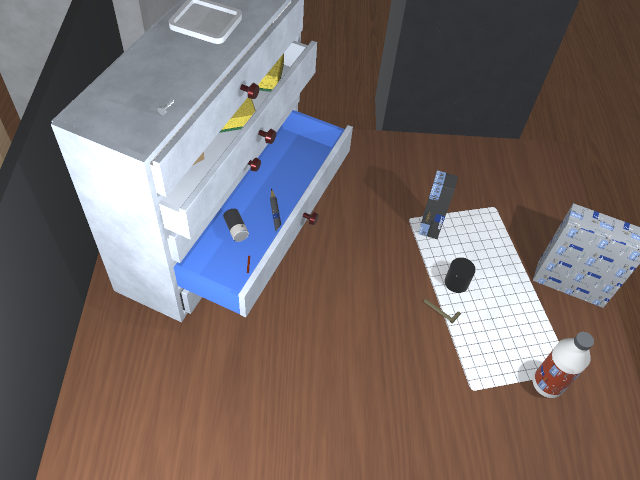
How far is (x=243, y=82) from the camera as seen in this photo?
3.598 feet

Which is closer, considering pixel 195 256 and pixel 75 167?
pixel 75 167

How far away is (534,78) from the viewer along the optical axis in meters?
2.492

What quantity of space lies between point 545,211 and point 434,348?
1.552 ft

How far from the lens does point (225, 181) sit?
1.104m

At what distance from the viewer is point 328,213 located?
1480 mm

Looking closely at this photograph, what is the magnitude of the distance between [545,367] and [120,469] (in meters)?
0.787

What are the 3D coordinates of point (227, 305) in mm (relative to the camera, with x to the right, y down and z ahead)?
(-170, 121, 1191)

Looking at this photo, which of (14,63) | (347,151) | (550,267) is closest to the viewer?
(550,267)

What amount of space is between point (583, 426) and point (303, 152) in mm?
795

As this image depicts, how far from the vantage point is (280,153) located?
143.5 cm

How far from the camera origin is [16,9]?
5.507 feet

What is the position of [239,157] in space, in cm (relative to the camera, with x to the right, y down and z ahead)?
(-14.0, -14.3, 112.1)

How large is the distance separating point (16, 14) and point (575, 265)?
1.510 m

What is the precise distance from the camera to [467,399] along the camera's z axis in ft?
4.050

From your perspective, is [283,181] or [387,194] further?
[387,194]

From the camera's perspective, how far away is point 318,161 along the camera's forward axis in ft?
4.684
